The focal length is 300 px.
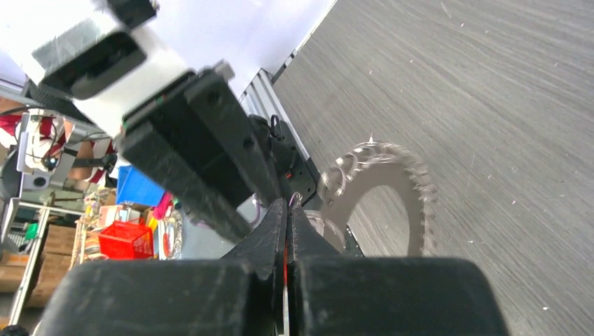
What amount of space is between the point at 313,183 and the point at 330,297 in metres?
0.47

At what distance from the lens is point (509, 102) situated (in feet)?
1.06

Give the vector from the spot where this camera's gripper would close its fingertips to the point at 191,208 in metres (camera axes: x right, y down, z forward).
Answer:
(-0.054, 0.002, 0.020)

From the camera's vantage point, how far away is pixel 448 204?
1.114ft

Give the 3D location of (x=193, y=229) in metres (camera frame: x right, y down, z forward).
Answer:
(-0.256, 0.150, 0.779)

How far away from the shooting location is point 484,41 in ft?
1.19

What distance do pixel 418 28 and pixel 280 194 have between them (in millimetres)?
392

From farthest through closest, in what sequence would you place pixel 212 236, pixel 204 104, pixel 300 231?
pixel 212 236 → pixel 204 104 → pixel 300 231

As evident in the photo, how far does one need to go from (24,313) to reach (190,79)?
3978 mm

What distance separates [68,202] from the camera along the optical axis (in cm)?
382.2

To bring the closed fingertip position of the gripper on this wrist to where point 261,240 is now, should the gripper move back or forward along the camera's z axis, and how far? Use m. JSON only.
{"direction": "back", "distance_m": 0.057}

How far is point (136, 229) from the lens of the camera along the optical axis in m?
3.00

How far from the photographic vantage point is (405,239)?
0.36 metres

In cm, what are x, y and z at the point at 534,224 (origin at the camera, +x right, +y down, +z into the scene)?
(22.4, 4.9, 27.8)

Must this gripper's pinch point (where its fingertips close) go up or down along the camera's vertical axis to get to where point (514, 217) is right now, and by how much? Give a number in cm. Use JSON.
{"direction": "down", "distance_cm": 2.6}

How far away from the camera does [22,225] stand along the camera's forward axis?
347.7 cm

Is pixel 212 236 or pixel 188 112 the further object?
pixel 212 236

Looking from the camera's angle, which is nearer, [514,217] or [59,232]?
[514,217]

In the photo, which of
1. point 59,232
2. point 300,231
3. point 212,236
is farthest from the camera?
point 59,232

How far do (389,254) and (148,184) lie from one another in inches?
28.95

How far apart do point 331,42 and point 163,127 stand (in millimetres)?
496

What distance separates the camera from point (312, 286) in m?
0.03

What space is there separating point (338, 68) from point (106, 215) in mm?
3440

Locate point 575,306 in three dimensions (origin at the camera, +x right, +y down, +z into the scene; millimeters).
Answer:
(229, 109, 244)

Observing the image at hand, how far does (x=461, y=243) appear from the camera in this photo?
31.8 cm

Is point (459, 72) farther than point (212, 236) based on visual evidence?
No

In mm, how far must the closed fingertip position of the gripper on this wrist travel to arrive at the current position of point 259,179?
34
